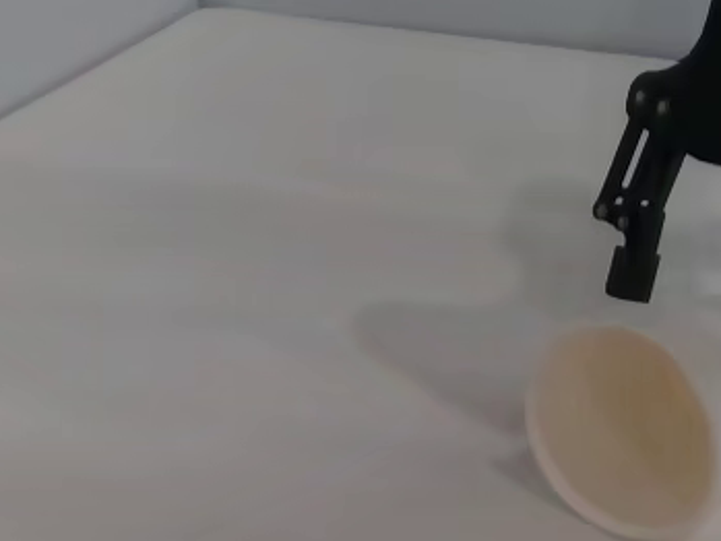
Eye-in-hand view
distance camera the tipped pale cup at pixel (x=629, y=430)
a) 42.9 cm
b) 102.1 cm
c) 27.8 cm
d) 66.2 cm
a
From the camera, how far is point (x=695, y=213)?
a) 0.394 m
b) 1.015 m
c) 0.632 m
c
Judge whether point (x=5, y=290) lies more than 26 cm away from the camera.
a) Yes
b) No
a
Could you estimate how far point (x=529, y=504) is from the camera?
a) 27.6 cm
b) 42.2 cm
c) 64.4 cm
b
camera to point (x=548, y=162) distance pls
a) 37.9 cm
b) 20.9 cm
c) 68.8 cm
c
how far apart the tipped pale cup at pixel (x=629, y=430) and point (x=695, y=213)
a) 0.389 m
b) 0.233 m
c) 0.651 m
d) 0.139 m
b
